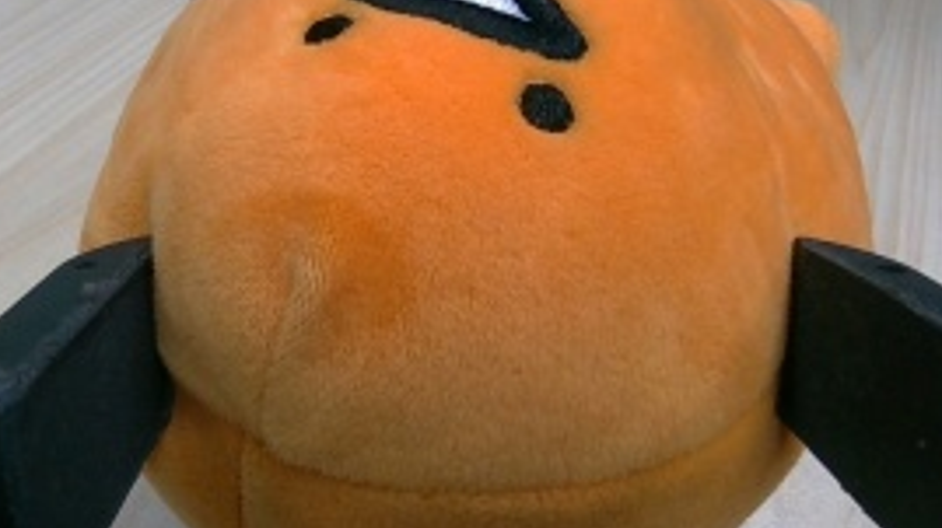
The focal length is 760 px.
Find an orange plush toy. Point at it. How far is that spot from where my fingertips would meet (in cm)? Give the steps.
Where the fingertips would meet: pixel (470, 277), depth ≈ 11.4 cm
Orange plush toy: pixel (481, 159), depth ≈ 7.0 cm
Forward = object depth - fingertip depth = 7.0 - 11.4 = -4.4 cm
Right of the fingertips ≈ -0.3 cm
Down from the fingertips ≈ -1.4 cm
Total distance = √(forward² + right² + down²) = √((-4.4)² + (-0.3)² + (-1.4)²) = 4.6 cm
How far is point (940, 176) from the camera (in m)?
0.224
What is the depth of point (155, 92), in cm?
9.4
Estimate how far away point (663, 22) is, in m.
0.081
